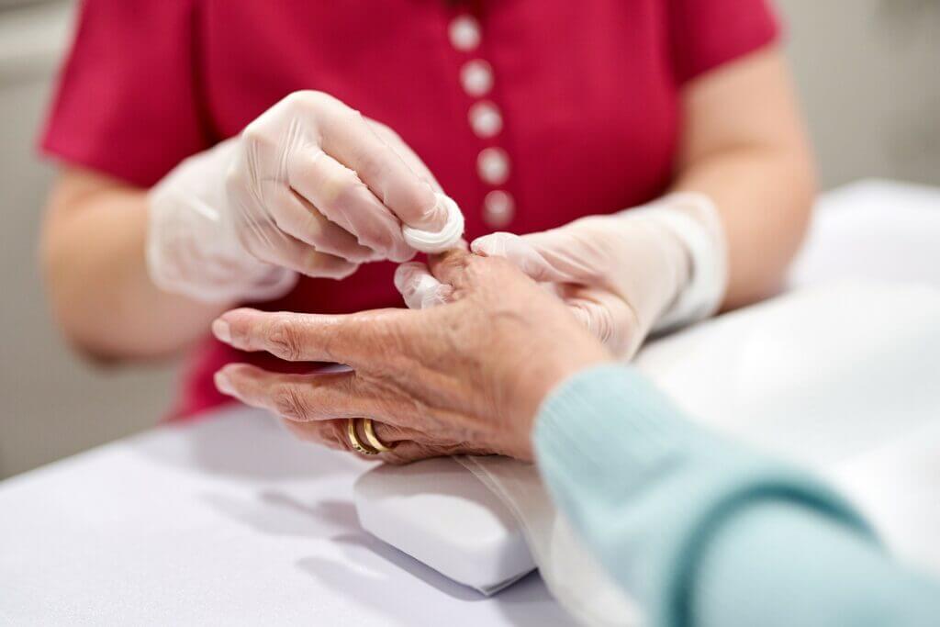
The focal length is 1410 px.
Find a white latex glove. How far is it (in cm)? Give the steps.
Location: (613, 267)
Edge pixels: (396, 281), (726, 262)
Apparent size = √((726 − 396)² + (281 − 262)²) = 331 px
True size ≈ 16.5 cm
Depth = focal length × true size ÷ apparent size = 1410 × 16.5 ÷ 331 = 70.3 cm
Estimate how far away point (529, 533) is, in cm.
60.6
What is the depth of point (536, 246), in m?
0.665
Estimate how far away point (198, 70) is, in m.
0.831
